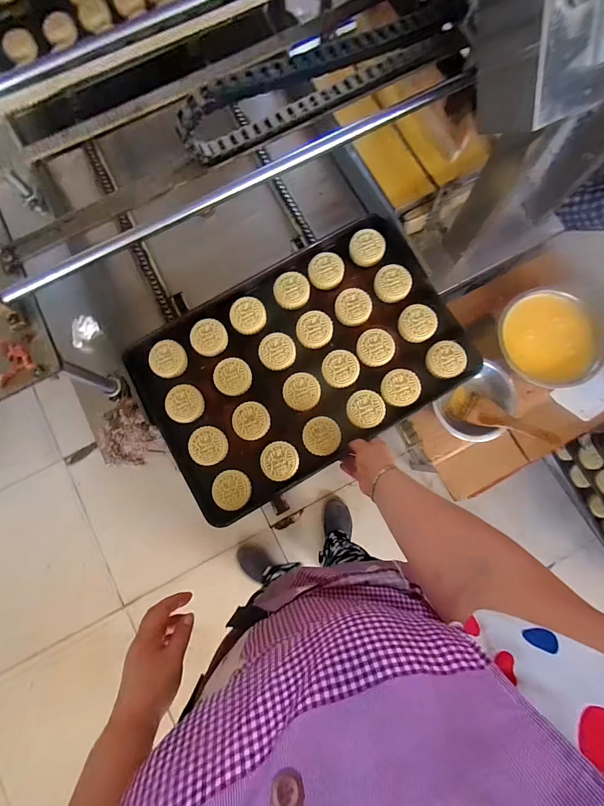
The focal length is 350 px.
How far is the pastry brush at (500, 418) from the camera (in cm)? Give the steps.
Edge pixels: (448, 406), (562, 442)
True span across the line of sight ≈ 26.2 cm
Apparent span = √((562 - 448)² + (442 - 406)²) = 120 px
Depth = focal length · true span / apparent span = 350 · 26.2 / 120 = 76.4 cm
